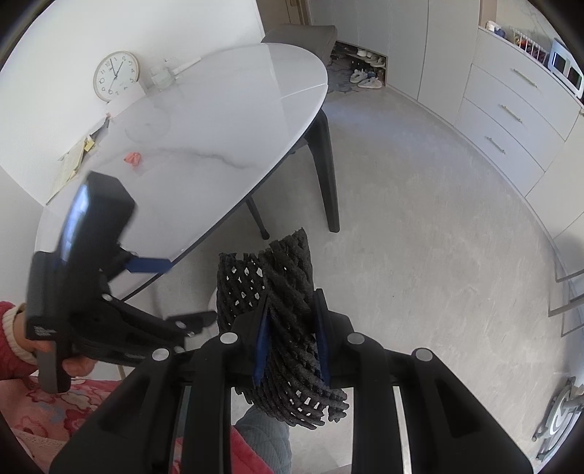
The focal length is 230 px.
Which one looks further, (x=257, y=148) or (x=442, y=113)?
(x=442, y=113)

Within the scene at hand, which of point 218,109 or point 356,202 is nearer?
point 218,109

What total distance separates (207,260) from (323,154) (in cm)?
75.7

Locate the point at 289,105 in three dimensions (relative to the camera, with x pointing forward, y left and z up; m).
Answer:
(0.338, 0.000, 0.232)

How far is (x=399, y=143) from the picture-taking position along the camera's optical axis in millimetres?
1270

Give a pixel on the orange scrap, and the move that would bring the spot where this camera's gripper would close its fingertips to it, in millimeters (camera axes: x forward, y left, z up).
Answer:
(133, 158), offset (249, 336, 214)

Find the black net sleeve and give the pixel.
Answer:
(284, 292)

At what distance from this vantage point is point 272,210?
1162 millimetres

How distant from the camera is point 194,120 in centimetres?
38.2

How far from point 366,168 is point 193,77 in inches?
39.71

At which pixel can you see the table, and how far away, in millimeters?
(219, 127), 345 millimeters

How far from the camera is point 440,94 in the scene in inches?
46.71

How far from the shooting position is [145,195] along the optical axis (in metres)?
0.304

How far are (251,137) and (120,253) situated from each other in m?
0.241

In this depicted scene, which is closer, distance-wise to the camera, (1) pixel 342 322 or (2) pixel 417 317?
(1) pixel 342 322

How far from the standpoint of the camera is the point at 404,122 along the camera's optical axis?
53.89 inches

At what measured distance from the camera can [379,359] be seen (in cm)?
6.3

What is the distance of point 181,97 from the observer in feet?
1.587

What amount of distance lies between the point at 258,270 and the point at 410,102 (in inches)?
83.91

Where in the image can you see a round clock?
(116,75)

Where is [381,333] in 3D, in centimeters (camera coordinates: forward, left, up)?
(82.6, -38.2, -38.2)
